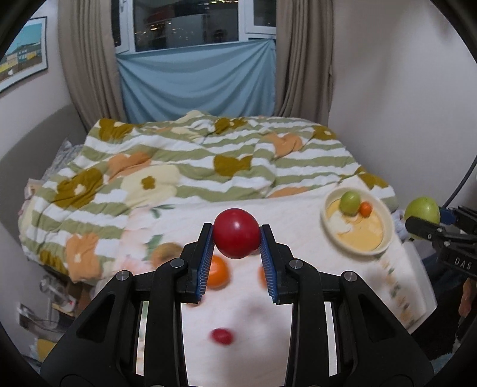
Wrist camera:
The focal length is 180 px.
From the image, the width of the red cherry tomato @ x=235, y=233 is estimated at 29 mm.
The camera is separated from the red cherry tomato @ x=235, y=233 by 103 mm.
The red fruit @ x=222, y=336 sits 194 mm from the camera.
